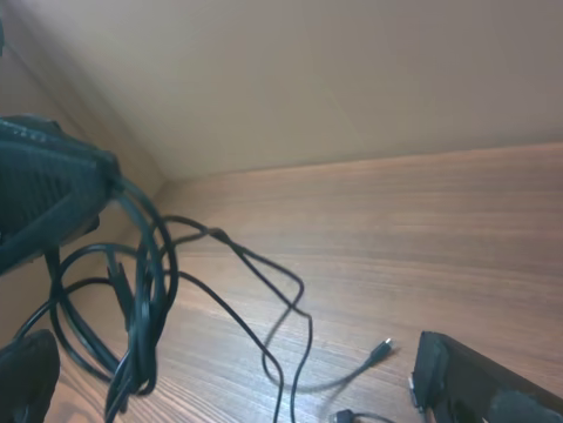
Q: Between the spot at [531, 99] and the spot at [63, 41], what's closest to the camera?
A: spot at [531, 99]
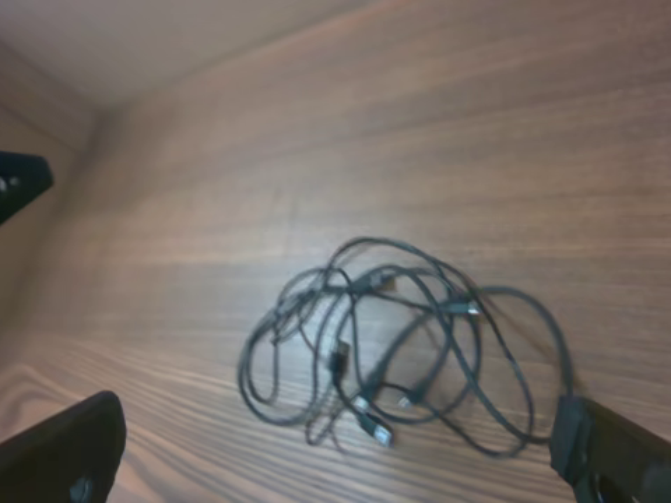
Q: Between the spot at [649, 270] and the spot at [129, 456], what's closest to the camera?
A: spot at [649, 270]
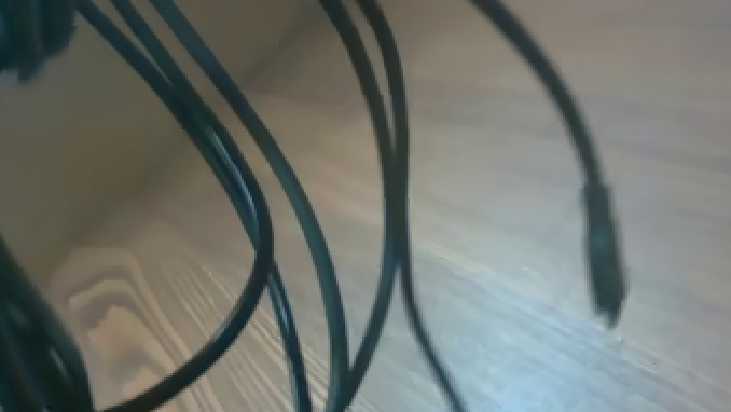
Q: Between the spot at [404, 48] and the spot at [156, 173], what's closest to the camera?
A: spot at [404, 48]
